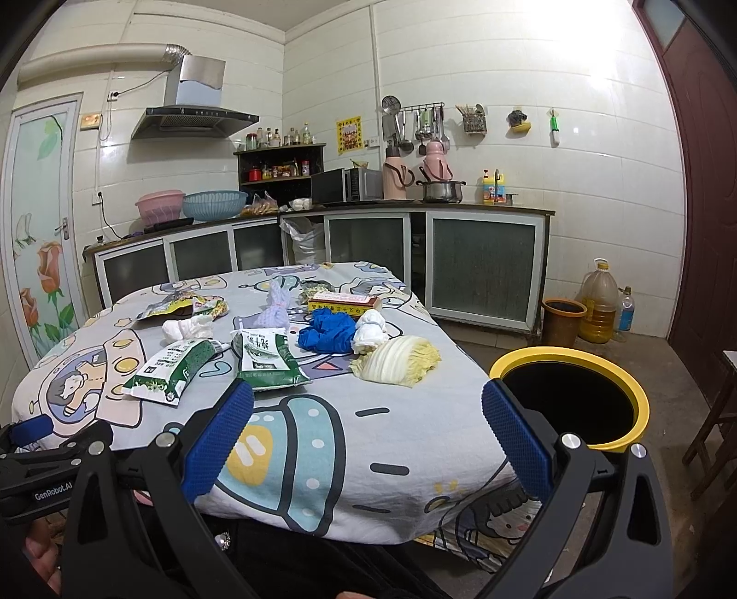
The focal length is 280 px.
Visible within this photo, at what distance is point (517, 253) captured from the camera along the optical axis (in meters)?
1.236

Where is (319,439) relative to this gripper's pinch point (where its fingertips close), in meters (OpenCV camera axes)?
(-0.042, 0.082, 0.086)

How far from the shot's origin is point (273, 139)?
224.9 cm

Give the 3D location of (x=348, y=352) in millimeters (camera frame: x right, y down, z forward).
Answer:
(-26, 71, 379)

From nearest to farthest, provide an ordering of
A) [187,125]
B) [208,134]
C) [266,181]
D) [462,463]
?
[462,463]
[187,125]
[208,134]
[266,181]

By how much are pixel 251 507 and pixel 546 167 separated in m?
2.067

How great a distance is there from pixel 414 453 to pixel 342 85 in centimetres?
272.9

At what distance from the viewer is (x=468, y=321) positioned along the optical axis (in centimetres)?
144.9

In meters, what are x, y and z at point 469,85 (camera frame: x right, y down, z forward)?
(0.729, -1.532, 1.505)

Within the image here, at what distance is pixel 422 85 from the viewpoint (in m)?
1.677

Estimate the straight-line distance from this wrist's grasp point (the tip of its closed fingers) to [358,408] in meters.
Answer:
0.140

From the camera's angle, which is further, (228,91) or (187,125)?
(228,91)

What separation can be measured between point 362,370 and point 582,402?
1.385 feet

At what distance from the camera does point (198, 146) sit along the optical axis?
180.0 centimetres

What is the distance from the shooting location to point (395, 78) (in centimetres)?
175.1

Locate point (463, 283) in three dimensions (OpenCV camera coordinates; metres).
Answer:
(0.507, -0.087, 1.445)

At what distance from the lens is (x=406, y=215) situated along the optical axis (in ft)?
4.953

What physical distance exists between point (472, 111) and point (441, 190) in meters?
0.734

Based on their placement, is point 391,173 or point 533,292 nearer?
point 533,292

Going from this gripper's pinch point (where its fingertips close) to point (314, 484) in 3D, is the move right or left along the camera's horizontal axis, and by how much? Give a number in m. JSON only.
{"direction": "left", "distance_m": 0.043}

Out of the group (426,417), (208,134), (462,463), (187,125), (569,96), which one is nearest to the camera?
(462,463)

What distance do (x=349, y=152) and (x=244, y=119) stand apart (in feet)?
3.052

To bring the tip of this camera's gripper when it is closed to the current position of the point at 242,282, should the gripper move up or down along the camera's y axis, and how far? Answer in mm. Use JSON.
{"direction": "up", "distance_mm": 87}

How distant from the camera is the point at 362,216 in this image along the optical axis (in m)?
1.668

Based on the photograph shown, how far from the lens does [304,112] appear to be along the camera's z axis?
7.507ft

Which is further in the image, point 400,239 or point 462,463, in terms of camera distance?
point 400,239

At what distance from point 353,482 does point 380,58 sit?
8.782ft
